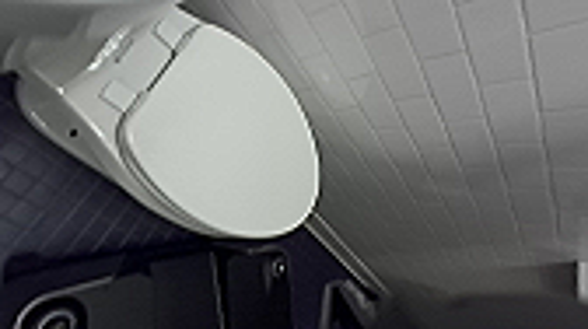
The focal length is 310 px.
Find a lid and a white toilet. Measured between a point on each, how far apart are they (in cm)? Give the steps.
Lid: pixel (218, 141), depth ≈ 56.0 cm
White toilet: pixel (148, 92), depth ≈ 49.4 cm
Gap across the image ≈ 11.9 cm
Depth gap = 56.0 − 49.4 = 6.6 cm
Total distance = √(gap across the image² + depth gap²) = √(11.9² + 6.6²) = 13.6 cm
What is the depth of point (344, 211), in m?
1.197
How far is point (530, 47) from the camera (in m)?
0.458
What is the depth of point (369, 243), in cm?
134.5
